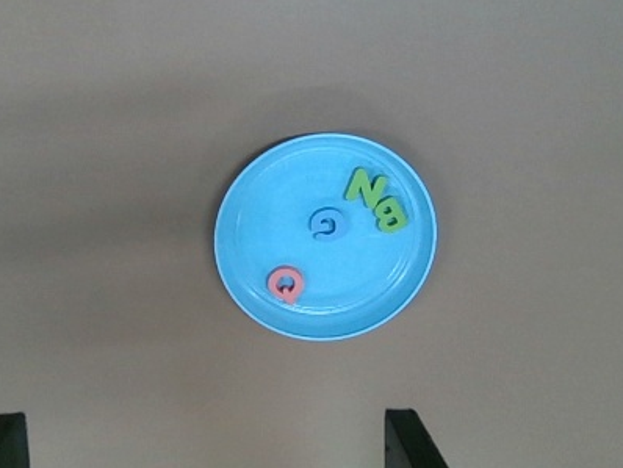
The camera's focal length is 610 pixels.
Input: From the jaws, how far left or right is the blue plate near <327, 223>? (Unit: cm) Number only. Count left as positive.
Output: -8.8
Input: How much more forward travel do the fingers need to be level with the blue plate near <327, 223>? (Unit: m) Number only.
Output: 0.389
